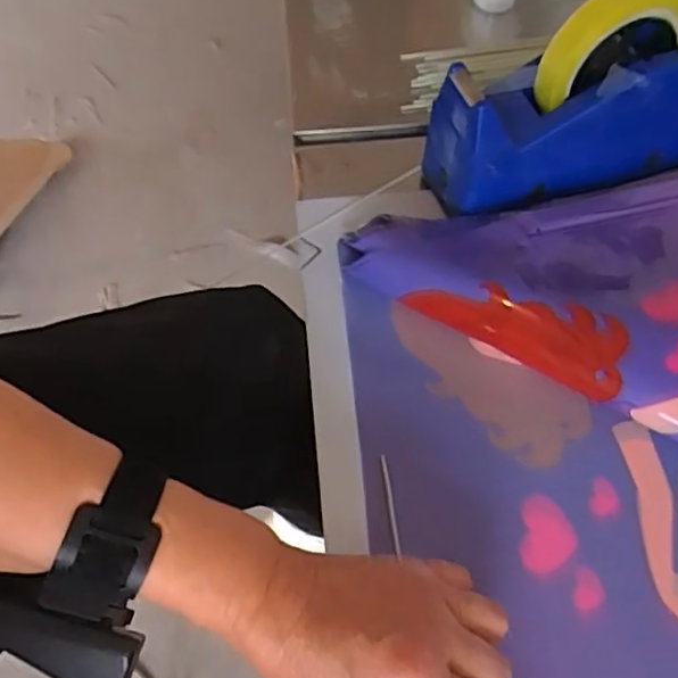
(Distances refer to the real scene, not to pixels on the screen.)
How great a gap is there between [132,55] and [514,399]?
148.2cm

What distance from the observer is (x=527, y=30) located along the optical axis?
59.0 cm

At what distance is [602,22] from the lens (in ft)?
1.327

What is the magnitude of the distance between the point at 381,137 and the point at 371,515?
300mm

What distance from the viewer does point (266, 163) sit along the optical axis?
3.799 feet

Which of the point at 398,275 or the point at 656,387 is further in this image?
the point at 398,275

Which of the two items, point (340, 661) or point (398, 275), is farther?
point (398, 275)

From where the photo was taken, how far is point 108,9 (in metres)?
1.597

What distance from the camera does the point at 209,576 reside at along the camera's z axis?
0.279 metres

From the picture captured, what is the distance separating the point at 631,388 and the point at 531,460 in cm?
7.0

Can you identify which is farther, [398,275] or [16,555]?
[398,275]

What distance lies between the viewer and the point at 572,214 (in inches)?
17.83

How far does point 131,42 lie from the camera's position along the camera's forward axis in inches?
62.69

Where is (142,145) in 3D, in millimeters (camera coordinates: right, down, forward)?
(-338, -334, 1203)

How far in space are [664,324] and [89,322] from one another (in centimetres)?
33.3

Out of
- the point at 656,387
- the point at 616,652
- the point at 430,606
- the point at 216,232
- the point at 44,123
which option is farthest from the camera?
the point at 44,123

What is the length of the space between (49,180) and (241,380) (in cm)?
87.5

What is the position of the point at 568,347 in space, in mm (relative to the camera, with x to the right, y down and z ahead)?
(134, 5, 393)

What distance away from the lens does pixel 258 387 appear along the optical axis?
0.419 meters

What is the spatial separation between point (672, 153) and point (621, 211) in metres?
0.072

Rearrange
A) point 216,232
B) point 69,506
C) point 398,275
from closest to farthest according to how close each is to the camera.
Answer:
point 69,506 → point 398,275 → point 216,232

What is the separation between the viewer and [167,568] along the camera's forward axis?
27.5 cm

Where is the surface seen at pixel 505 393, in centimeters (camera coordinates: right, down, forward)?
(10.3, 3.3, 41.4)
